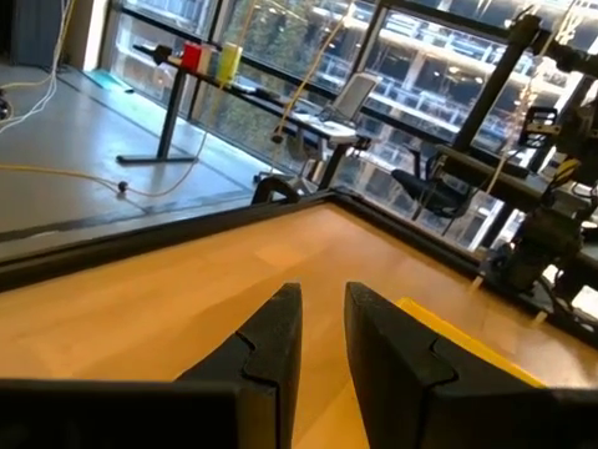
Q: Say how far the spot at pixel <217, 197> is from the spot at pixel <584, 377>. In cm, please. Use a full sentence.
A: The spot at pixel <217, 197> and the spot at pixel <584, 377> are 252.2 cm apart.
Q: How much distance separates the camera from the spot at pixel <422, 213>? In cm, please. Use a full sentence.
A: In this image, the depth of the spot at pixel <422, 213> is roughly 315.1 cm.
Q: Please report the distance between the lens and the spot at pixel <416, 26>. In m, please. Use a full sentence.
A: The estimated depth of the spot at pixel <416, 26> from the camera is 3.180 m.
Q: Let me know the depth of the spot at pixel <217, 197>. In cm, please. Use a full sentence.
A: The distance between the lens and the spot at pixel <217, 197> is 285.1 cm.
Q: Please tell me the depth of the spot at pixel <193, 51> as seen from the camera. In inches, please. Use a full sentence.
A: The range from the camera to the spot at pixel <193, 51> is 92.3 in.
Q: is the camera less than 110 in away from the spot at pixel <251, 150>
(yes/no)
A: No
